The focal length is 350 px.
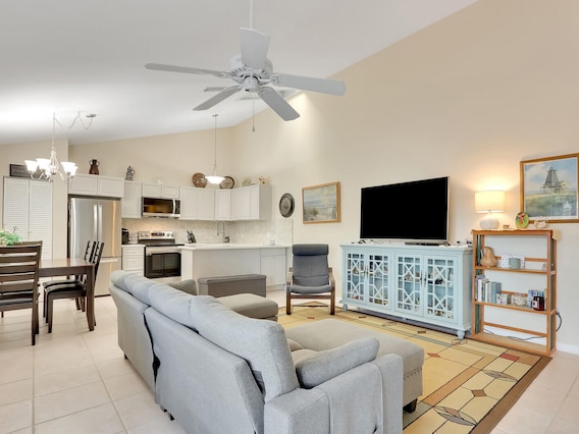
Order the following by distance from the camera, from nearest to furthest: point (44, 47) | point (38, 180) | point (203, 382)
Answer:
point (203, 382), point (44, 47), point (38, 180)

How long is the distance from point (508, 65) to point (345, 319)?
3.59 m

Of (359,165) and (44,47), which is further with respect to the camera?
(359,165)

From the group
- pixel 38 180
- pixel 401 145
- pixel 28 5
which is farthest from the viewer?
pixel 38 180

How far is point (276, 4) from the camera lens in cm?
330

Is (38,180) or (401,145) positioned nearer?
(401,145)

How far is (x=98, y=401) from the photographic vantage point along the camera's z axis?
2.45 m

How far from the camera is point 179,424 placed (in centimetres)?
208

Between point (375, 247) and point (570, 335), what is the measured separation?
2.23 metres

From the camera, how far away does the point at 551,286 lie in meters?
3.35

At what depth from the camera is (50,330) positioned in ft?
13.0

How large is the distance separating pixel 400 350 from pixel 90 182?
6.42 m

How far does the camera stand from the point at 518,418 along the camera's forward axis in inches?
84.8

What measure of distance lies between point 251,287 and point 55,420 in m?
3.30

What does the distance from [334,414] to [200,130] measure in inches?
313

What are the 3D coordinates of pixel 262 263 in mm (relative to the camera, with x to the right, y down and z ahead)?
(-504, 878, 6562)

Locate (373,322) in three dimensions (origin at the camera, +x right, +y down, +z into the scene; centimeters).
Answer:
(109, 137, 444)

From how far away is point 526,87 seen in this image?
3.59m

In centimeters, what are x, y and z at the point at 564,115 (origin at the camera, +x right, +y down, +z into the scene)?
(275, -101, 334)

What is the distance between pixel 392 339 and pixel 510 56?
11.2ft

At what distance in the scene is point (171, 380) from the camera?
80.5 inches

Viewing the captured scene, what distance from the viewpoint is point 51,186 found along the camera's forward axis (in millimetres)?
6139
